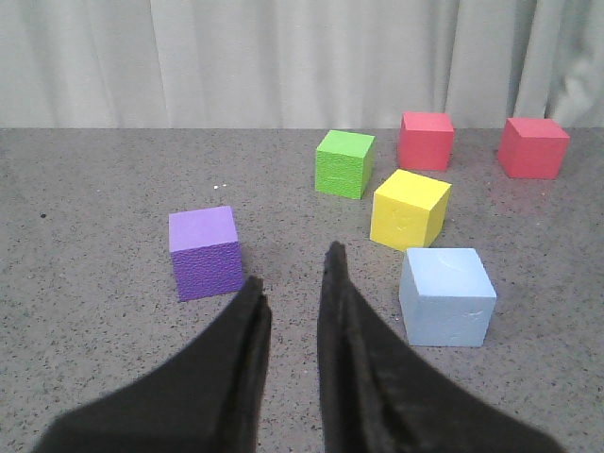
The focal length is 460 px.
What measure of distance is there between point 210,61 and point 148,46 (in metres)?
0.092

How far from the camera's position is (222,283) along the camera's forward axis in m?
0.433

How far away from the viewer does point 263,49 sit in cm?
68.5

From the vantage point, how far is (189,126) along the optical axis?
75.2 cm

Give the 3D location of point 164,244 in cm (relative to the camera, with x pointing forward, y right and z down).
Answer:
(50.3, -15.0, 4.3)

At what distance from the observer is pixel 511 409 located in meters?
0.343

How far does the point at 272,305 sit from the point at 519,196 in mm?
350

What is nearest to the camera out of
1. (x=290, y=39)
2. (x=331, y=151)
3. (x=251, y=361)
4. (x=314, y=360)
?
(x=251, y=361)

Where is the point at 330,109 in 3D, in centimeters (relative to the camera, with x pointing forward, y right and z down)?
(73.6, 4.4, -15.2)

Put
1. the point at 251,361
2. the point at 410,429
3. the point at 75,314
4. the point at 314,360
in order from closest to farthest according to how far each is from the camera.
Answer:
the point at 410,429 → the point at 251,361 → the point at 314,360 → the point at 75,314

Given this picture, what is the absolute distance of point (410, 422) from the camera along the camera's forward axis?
63mm

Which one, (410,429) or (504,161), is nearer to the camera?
(410,429)

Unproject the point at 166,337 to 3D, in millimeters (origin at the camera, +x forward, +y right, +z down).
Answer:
(399, -117, 113)

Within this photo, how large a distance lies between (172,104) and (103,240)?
0.297 meters

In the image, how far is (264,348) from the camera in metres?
0.113

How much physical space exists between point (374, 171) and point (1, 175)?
1.658ft

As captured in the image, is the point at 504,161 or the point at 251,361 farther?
the point at 504,161

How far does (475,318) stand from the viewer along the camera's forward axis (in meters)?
0.370

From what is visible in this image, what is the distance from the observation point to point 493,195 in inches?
22.92

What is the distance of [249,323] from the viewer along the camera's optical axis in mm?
95

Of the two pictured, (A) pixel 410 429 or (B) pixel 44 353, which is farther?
(B) pixel 44 353

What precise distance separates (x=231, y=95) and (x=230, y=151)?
99 millimetres

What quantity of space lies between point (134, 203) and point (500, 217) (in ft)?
1.440
